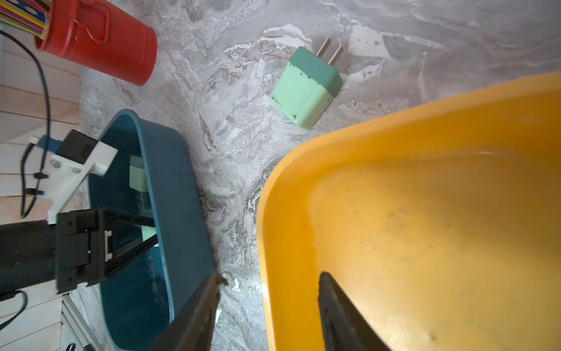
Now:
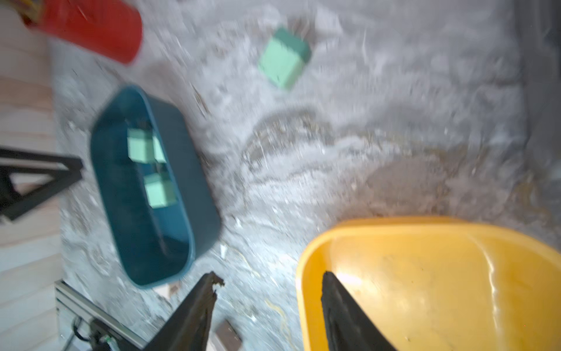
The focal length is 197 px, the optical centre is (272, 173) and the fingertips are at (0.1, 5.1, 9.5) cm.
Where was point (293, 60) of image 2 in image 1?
[315, 91]
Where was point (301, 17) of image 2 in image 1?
[330, 37]
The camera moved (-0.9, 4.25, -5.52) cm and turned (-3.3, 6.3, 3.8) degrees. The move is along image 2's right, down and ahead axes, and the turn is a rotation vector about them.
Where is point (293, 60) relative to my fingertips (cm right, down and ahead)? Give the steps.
In image 1: (315, 91)
Lens distortion: small, but non-square pixels can throw off triangulation
Estimated depth ~ 20.2 cm
Right of the camera ~ 2.2 cm
Down from the camera ~ -10.8 cm
From the fingertips = (right, down, depth) - fingertips = (2.2, -10.8, 20.2) - (0.1, 5.1, 9.5) = (2.1, -15.9, 10.7) cm
If I closed now, would that point be between the fingertips? no
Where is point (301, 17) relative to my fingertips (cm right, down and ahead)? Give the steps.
In image 1: (330, 37)
Lens distortion: small
With the camera's turn undone = (330, 37) rotated by (3.3, -6.3, -3.8) degrees = (299, 20)
Parallax in y = 20 - 17 = 3 px, too small to triangulate
Estimated depth ~ 22.2 cm
Right of the camera ~ 3.4 cm
Down from the camera ~ -16.5 cm
From the fingertips = (right, down, depth) - fingertips = (3.4, -16.5, 22.2) - (0.1, 5.1, 9.5) = (3.3, -21.6, 12.7) cm
If I closed now, would that point be between the fingertips? no
